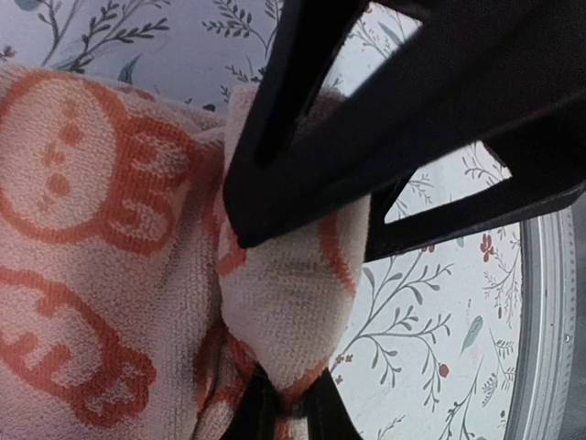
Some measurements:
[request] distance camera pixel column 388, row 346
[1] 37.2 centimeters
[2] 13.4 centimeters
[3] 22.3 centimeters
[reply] 2
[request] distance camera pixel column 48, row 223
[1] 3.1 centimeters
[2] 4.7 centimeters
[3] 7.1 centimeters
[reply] 3
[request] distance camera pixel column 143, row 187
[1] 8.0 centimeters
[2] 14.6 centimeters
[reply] 1
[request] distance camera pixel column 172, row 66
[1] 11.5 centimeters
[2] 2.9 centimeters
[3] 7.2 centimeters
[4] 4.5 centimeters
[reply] 1
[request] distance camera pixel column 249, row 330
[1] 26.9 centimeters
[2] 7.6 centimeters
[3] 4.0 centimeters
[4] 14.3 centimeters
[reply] 2
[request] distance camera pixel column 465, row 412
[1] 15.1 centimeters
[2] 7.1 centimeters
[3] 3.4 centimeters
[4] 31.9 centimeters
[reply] 1
